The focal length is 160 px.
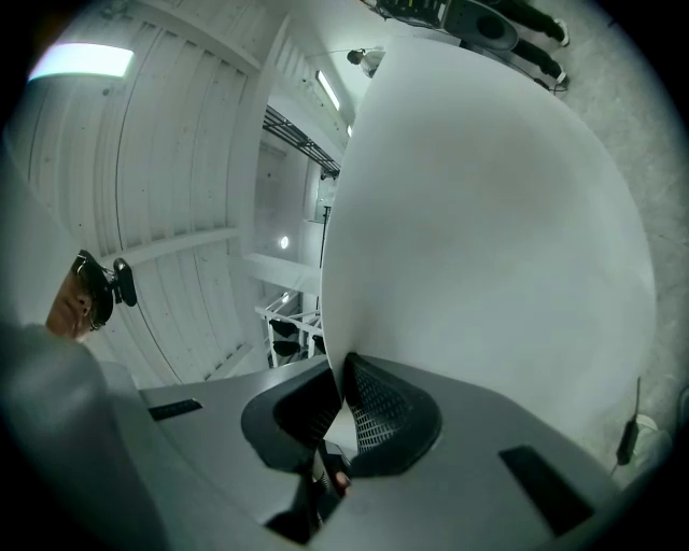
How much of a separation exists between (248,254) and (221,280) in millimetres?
494

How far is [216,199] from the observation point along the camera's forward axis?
4.423 feet

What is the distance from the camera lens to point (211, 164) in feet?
3.805

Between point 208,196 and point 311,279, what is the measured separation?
4.521 ft

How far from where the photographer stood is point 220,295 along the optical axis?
1.728 meters

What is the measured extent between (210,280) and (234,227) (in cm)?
67.9

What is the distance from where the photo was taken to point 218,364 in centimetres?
178.6

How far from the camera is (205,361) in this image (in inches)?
61.96

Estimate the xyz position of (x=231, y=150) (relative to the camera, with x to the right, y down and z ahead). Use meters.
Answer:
(-1.116, -1.222, 1.206)

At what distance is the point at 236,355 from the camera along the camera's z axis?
2.057m

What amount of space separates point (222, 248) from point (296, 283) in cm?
104.1

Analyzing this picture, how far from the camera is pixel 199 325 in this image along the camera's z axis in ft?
4.889

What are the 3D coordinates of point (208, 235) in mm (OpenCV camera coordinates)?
(-1306, -360, 1286)

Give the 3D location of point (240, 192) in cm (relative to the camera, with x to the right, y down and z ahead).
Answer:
(-103.8, -80.9, 138.2)

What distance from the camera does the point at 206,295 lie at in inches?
60.72

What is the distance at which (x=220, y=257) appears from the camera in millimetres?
1630
